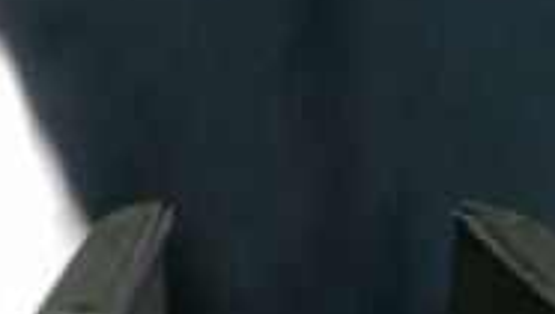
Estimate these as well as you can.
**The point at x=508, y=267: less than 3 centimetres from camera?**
no

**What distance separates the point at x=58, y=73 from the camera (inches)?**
5.6 inches

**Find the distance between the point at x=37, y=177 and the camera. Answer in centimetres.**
13.1 centimetres

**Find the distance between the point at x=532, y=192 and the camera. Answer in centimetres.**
14.3 centimetres

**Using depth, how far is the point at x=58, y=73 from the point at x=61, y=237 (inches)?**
1.5 inches

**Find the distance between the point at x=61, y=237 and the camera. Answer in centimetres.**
12.5 centimetres

